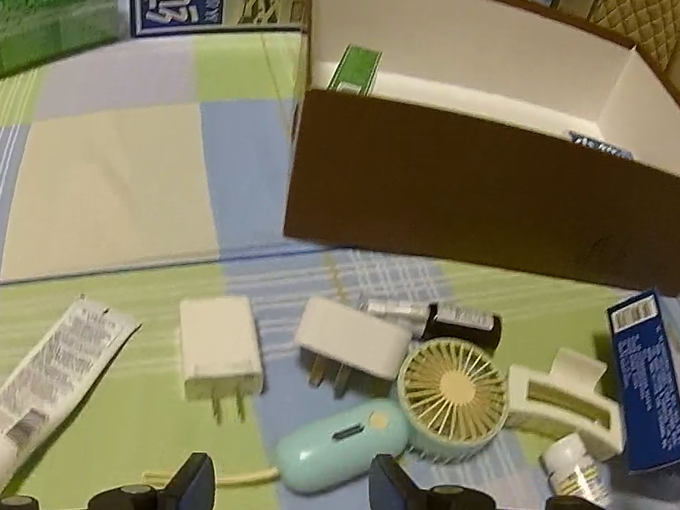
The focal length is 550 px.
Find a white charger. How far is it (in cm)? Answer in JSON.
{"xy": [220, 346], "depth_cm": 28.5}
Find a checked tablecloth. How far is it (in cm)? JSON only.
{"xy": [101, 174], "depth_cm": 37.6}
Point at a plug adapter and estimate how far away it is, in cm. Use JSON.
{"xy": [355, 342], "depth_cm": 27.3}
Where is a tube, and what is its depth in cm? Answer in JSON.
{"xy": [41, 381], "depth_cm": 27.2}
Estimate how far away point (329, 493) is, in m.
0.272
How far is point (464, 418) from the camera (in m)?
0.268
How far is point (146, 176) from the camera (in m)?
0.380
